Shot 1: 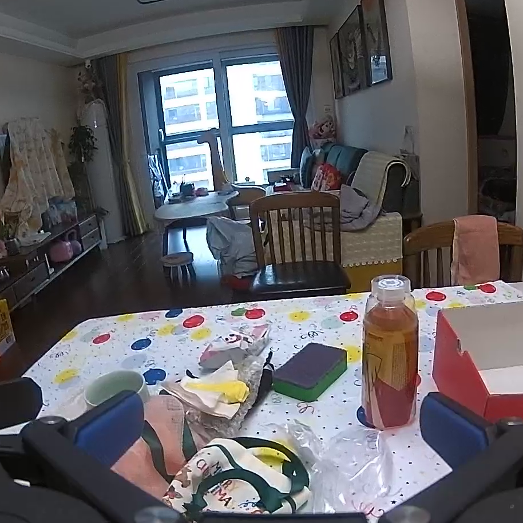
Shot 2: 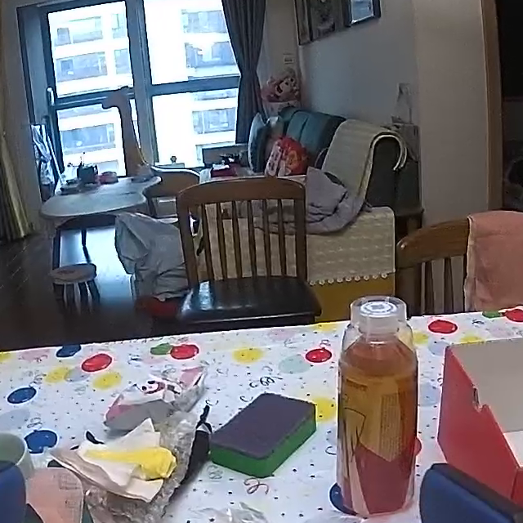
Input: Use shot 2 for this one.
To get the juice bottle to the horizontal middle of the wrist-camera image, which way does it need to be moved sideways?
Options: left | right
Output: left
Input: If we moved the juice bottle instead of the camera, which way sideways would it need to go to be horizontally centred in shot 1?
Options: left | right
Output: left
